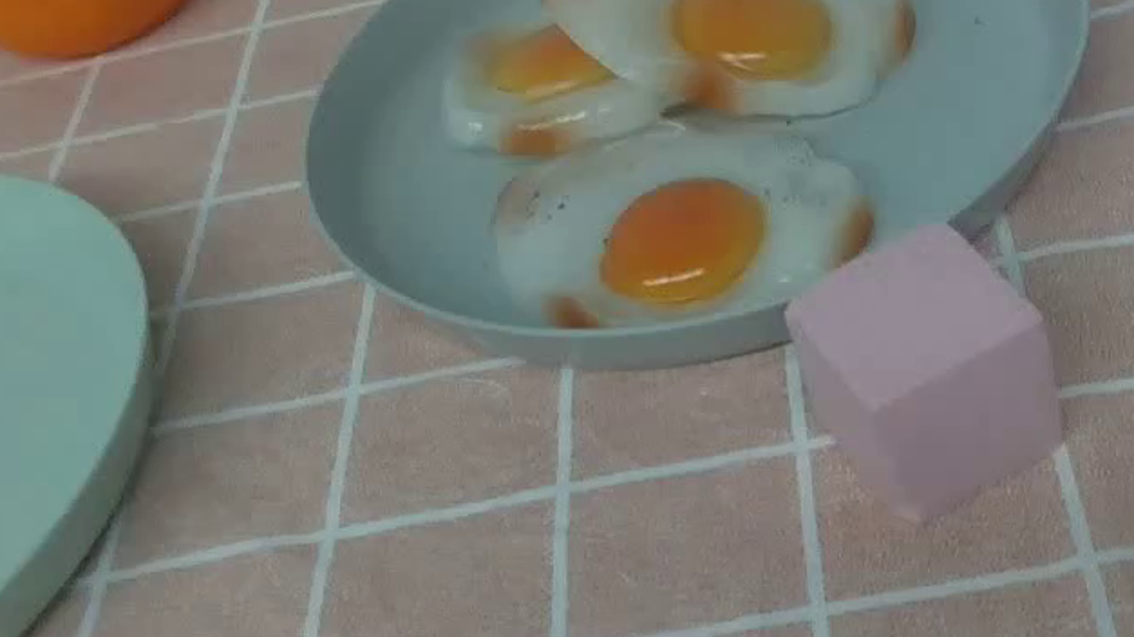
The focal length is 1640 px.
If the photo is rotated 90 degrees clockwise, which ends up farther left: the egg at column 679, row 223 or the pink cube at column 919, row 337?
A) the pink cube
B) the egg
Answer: A)
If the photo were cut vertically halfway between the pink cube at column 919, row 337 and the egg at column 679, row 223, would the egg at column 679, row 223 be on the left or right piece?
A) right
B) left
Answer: B)
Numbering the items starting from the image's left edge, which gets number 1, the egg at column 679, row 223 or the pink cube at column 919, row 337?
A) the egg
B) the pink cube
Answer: A)
